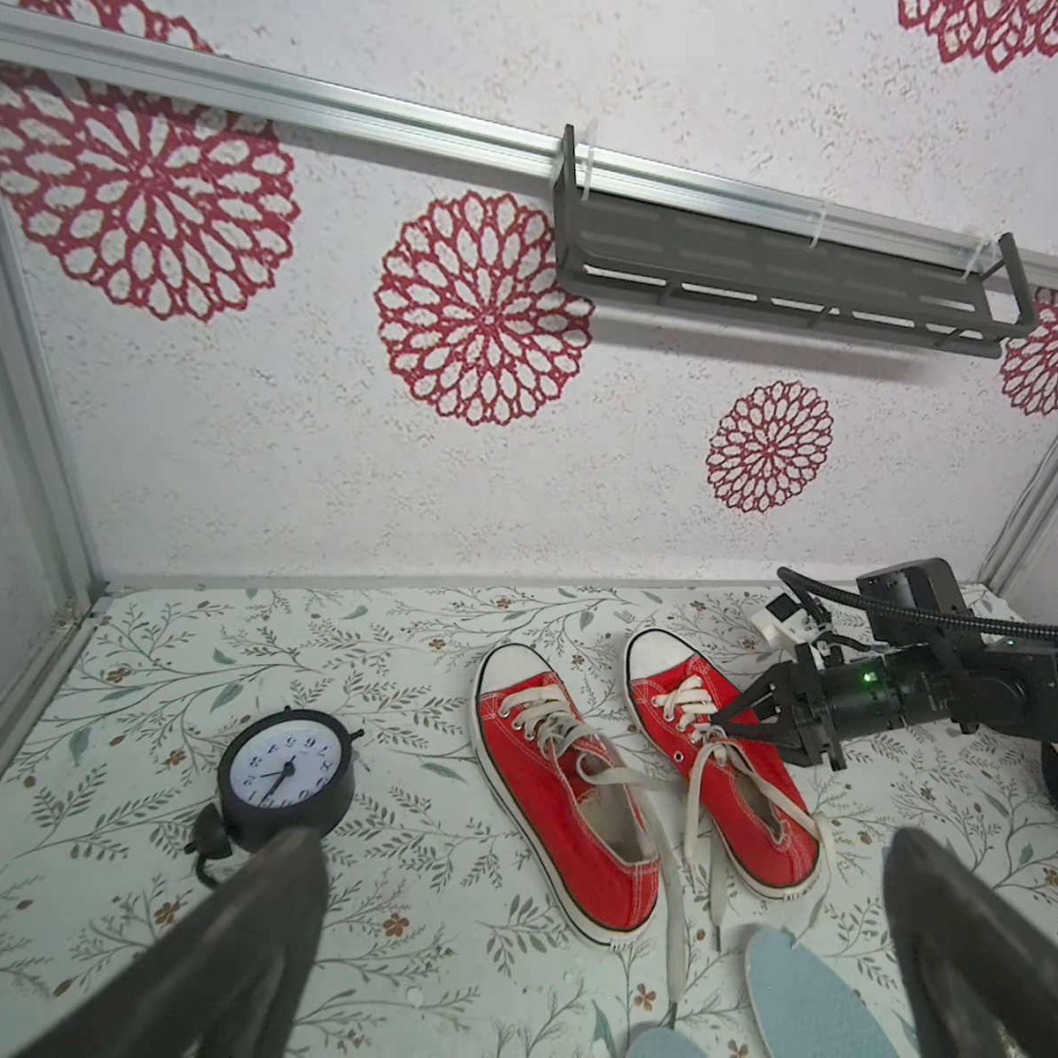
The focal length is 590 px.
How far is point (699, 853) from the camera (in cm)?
45.5
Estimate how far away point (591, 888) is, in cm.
38.7
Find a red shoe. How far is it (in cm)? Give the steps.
Pixel: (561, 780)
Edge pixels: (491, 651), (646, 923)
Size in pixels = √((646 − 491)² + (923 − 651)²) = 313 px
Physical size ≈ 25.4 cm
Distance = focal length × physical size / size in pixels = 590 × 25.4 / 313 = 47.9 cm
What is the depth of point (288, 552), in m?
0.613
